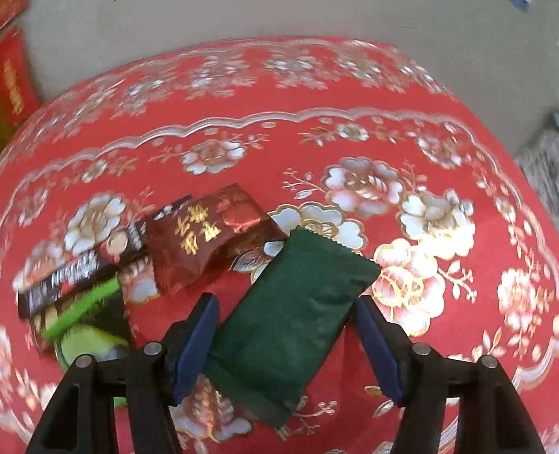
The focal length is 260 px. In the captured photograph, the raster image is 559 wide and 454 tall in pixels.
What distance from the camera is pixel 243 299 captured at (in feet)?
0.390

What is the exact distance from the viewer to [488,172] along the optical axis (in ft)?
0.597

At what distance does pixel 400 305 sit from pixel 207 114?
225 mm

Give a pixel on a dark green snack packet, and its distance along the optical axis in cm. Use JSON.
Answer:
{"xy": [294, 320], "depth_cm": 11.0}

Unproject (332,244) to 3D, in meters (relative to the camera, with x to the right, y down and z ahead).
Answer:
(0.028, 0.009, 0.134)

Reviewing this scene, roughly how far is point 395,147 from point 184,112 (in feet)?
0.672

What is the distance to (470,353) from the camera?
0.331 feet

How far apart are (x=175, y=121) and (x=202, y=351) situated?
0.698ft

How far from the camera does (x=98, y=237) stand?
5.74 inches

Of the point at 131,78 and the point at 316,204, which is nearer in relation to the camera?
the point at 316,204

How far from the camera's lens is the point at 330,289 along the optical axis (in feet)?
0.383

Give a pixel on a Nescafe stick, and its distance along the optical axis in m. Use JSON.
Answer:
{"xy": [71, 274], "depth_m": 0.112}

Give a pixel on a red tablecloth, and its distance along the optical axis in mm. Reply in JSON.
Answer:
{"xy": [460, 330], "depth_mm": 109}

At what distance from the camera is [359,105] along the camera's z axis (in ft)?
0.760

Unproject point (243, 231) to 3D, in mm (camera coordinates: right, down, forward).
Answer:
(-18, 2, 122)

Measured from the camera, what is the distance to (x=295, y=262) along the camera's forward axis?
0.126 m

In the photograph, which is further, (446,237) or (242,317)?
(446,237)

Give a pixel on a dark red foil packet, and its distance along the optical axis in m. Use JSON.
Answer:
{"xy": [203, 245], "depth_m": 0.115}

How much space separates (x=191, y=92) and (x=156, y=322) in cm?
25.2

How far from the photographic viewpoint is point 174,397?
5.9 cm

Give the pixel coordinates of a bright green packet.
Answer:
(87, 328)

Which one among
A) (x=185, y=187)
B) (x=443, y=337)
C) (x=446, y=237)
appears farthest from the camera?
(x=185, y=187)
